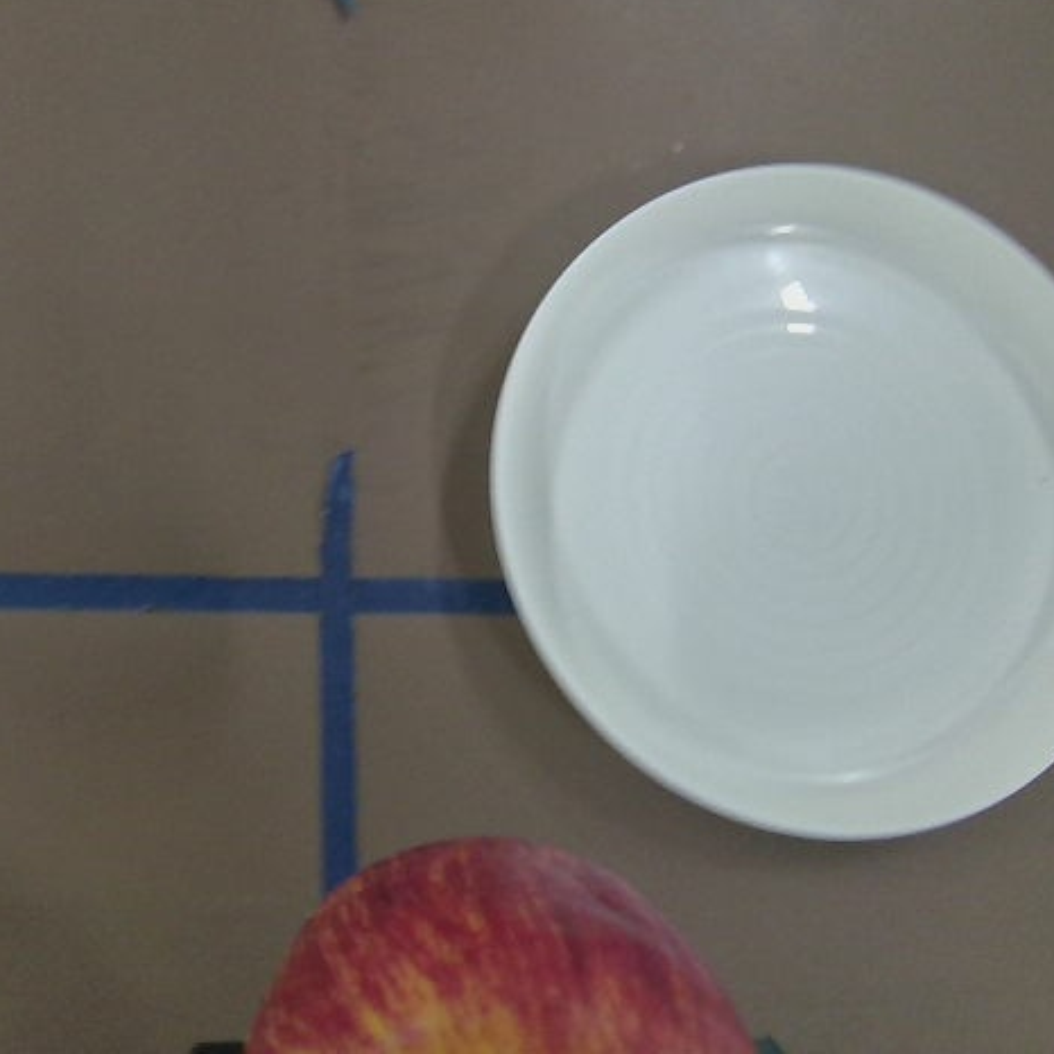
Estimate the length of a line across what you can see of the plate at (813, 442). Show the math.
True span ≈ 18.6 cm
Edges: (811, 166), (811, 835)
Apparent span = 835 - 166 = 669 px
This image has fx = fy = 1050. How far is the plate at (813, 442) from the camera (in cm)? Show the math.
Depth = focal length × true span / apparent span = 1050 × 18.6 / 669 = 29.2 cm
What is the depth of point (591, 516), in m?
0.294
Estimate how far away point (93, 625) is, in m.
0.284
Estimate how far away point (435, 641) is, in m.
0.292
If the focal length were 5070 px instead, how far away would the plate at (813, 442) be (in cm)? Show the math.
Depth = focal length × true span / apparent span = 5070 × 18.6 / 669 = 141.0 cm
